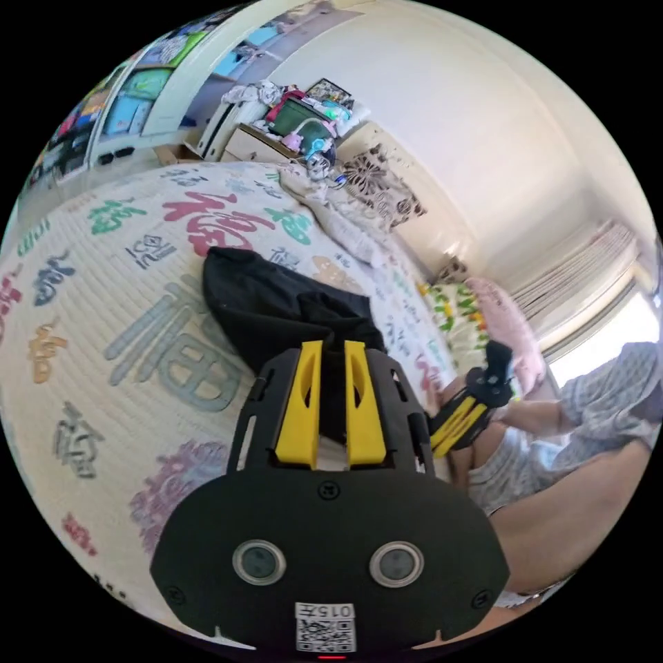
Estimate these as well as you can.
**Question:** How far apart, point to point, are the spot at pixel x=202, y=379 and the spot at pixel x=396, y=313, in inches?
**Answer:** 20.8 in.

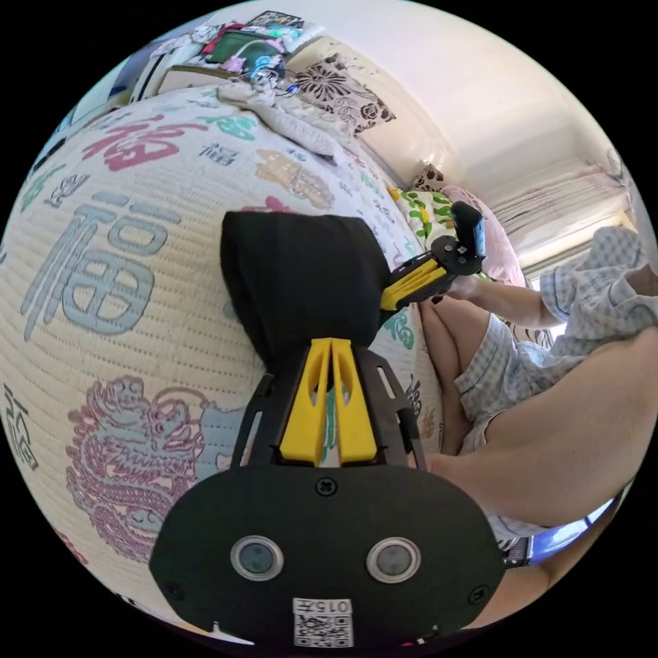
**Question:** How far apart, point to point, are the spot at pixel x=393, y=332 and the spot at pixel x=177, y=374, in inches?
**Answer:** 11.1 in.

